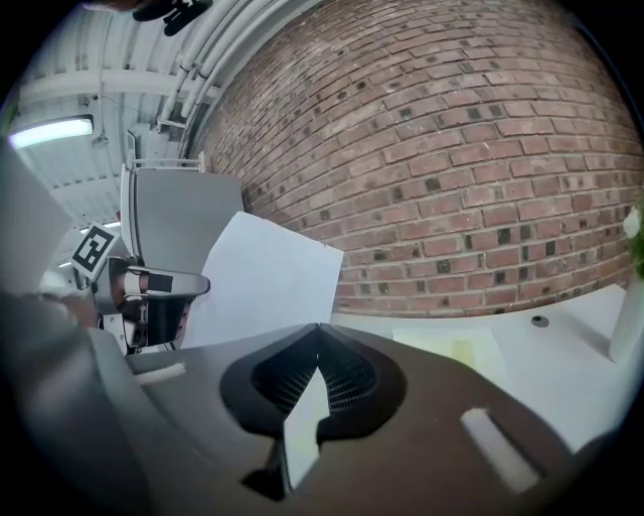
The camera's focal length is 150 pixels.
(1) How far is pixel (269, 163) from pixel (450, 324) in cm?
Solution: 95.5 cm
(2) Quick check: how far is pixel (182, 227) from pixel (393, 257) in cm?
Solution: 77.6 cm
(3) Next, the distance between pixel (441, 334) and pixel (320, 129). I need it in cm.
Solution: 74.2 cm
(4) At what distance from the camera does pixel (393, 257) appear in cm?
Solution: 44.9 cm
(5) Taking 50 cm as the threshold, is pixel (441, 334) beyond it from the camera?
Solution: no
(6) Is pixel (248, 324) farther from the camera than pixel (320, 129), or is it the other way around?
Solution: pixel (320, 129)
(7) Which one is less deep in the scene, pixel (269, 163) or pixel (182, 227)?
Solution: pixel (182, 227)
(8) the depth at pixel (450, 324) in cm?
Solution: 35.3 cm
